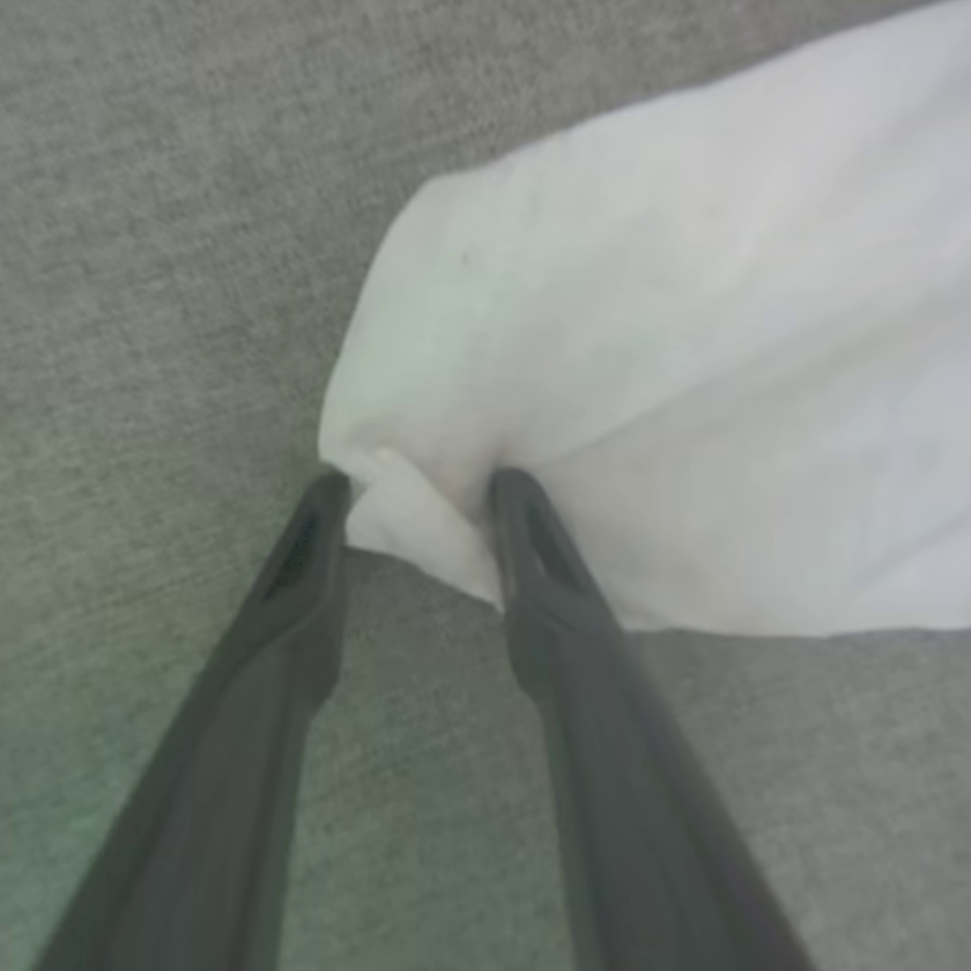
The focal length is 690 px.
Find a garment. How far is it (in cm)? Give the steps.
Pixel: (888, 319)
Endpoints: (839, 35), (839, 633)
Size in the image = 633 - 35 = 598 px
Real size: about 8.4 cm
Distance from the camera = focal length * real size / size in the image = 690 * 8.4 / 598 = 9.7 cm
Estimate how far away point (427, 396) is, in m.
0.092
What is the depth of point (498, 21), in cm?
8.9
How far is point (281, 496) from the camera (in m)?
0.091
